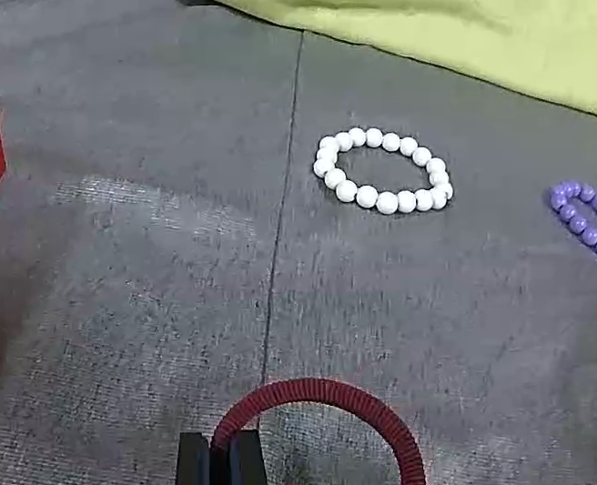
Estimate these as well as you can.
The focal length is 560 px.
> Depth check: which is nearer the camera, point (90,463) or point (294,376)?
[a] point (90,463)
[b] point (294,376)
a
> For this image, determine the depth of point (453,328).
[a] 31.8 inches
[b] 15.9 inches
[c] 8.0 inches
c
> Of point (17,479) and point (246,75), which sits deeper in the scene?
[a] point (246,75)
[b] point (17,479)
a
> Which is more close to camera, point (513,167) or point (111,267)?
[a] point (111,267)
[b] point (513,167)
a
